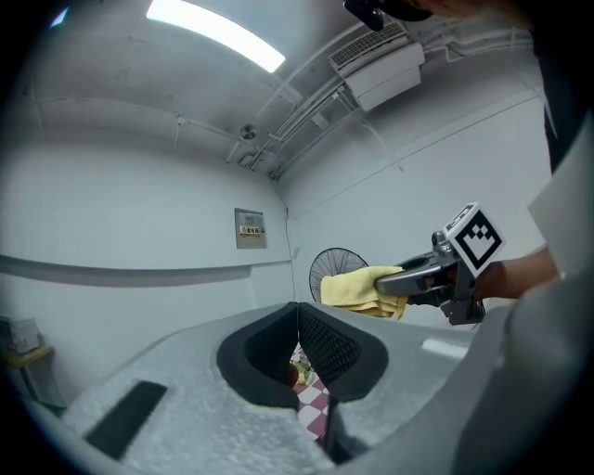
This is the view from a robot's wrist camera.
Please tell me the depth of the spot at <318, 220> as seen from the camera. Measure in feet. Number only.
6.2

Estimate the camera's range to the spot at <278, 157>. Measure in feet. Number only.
6.8

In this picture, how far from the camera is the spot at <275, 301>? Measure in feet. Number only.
5.8

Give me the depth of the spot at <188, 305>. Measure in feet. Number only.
3.6

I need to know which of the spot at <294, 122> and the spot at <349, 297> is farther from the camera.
spot at <294, 122>

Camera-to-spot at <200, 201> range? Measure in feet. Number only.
4.6

